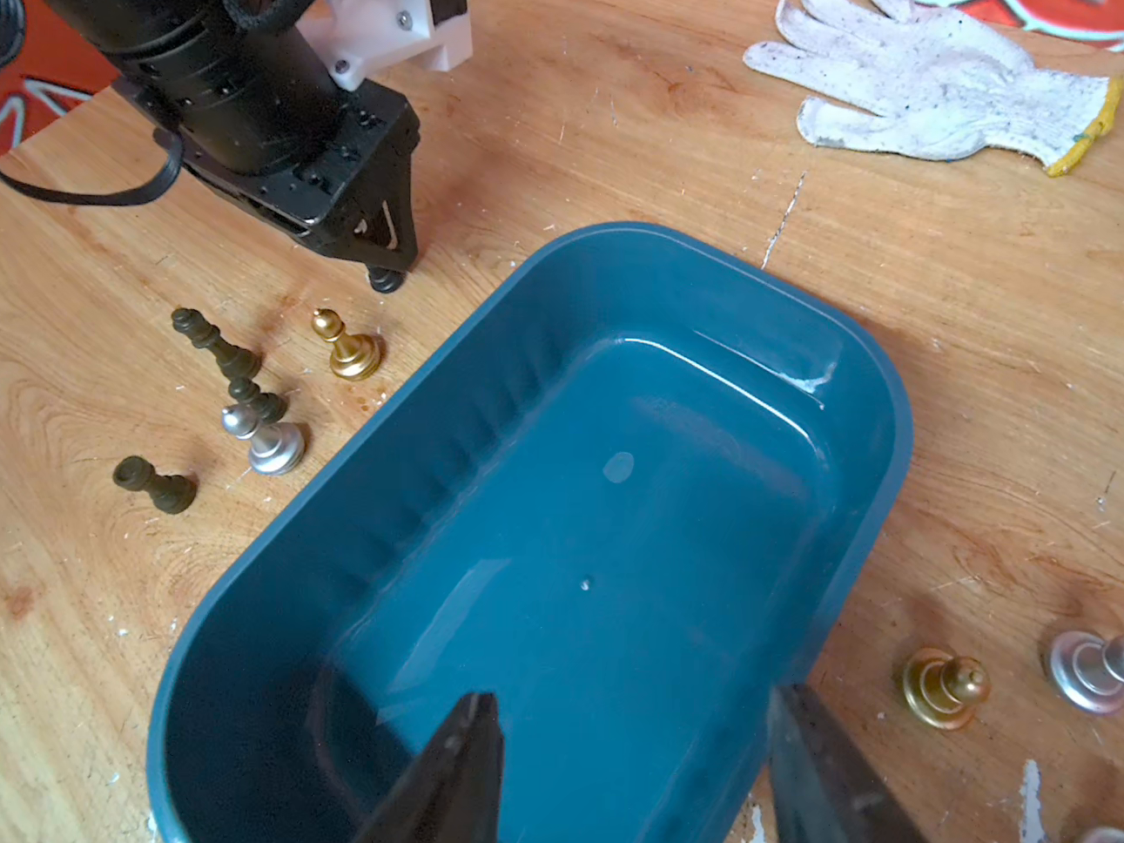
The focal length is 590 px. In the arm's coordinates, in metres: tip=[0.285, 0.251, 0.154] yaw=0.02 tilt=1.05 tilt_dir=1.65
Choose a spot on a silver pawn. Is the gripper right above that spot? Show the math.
Silver pawn: at (1096, 669)
Going straight down, the gripper lands at: (673, 764)
Gap right in the image ≈ 0.147 m
Gap up in the image ≈ 0.027 m
Image right, in the arm's axes = (cos(yaw), sin(yaw)) = (cos(0.02), sin(0.02)) = (1.000, 0.020)
Image up, in the arm's axes = (-sin(yaw), cos(yaw)) = (-0.020, 1.000)
Move = gap right · image right + gap up · image up = 0.147 · (1.000, 0.020) + 0.027 · (-0.020, 1.000) = (0.146, 0.030) m
Target = tip + move = (0.285, 0.251) + (0.146, 0.030) = (0.431, 0.281) m
Length of the move = √(0.146² + 0.030²) = 0.149 m
Lined up (within 0.02 m)? 0.149 ≥ 0.02, so no
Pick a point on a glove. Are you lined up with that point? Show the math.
Glove: at (951, 88)
Going straight down, the gripper lands at: (673, 764)
Gap right in the image ≈ 0.178 m
Gap up in the image ≈ 0.330 m
Image right, in the arm's axes = (cos(yaw), sin(yaw)) = (cos(0.02), sin(0.02)) = (1.000, 0.020)
Image up, in the arm's axes = (-sin(yaw), cos(yaw)) = (-0.020, 1.000)
Move = gap right · image right + gap up · image up = 0.178 · (1.000, 0.020) + 0.330 · (-0.020, 1.000) = (0.171, 0.334) m
Target = tip + move = (0.285, 0.251) + (0.171, 0.334) = (0.456, 0.585) m
Length of the move = √(0.171² + 0.334²) = 0.375 m
Lined up (within 0.02 m)? 0.375 ≥ 0.02, so no
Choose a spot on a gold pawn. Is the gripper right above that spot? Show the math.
Gold pawn: at (353, 346)
Going straight down, the gripper lands at: (673, 764)
Gap right in the image ≈ -0.164 m
Gap up in the image ≈ 0.174 m
Image right, in the arm's axes = (cos(yaw), sin(yaw)) = (cos(0.02), sin(0.02)) = (1.000, 0.020)
Image up, in the arm's axes = (-sin(yaw), cos(yaw)) = (-0.020, 1.000)
Move = gap right · image right + gap up · image up = -0.164 · (1.000, 0.020) + 0.174 · (-0.020, 1.000) = (-0.167, 0.171) m
Target = tip + move = (0.285, 0.251) + (-0.167, 0.171) = (0.118, 0.422) m
Length of the move = √((-0.167)² + 0.171²) = 0.239 m
Lined up (within 0.02 m)? 0.239 ≥ 0.02, so no
